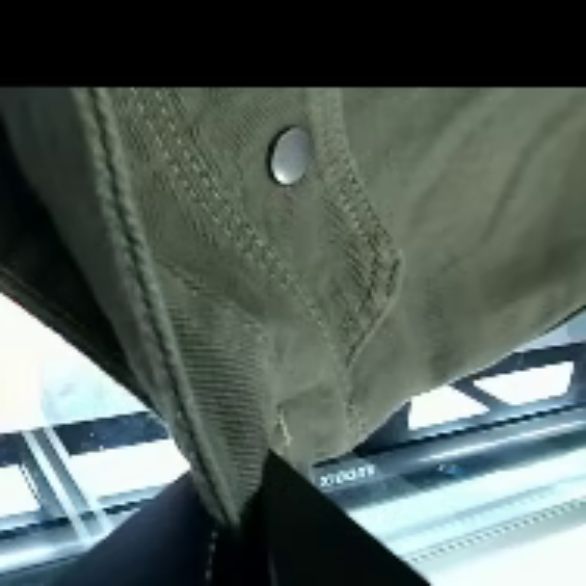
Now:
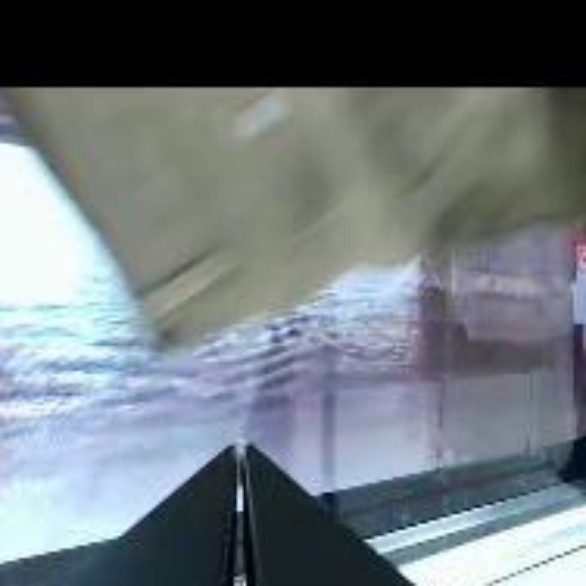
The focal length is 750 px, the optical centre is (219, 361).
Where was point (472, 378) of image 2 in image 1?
out of view
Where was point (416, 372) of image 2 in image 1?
out of view
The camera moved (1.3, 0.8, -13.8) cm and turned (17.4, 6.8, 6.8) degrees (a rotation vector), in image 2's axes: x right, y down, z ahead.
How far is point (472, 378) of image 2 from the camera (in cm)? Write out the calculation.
In image 1: out of view, so can't triangulate
Depth ≈ 50.8 cm
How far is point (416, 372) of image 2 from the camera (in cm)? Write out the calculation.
In image 1: out of view, so can't triangulate
Depth ≈ 47.2 cm
